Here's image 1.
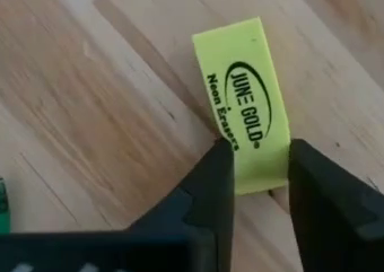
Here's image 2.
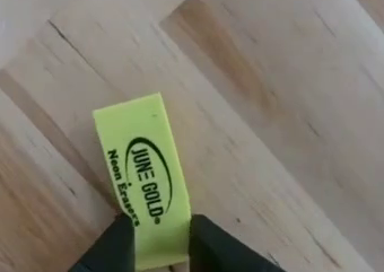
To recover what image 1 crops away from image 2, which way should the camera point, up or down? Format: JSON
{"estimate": "up"}
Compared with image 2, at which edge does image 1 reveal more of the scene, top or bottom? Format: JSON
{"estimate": "bottom"}
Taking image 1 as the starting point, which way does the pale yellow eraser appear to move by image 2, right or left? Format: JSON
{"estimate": "left"}
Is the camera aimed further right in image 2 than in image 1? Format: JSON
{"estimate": "yes"}
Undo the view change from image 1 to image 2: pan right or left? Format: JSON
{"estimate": "left"}
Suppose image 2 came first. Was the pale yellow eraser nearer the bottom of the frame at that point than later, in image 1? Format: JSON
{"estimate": "yes"}
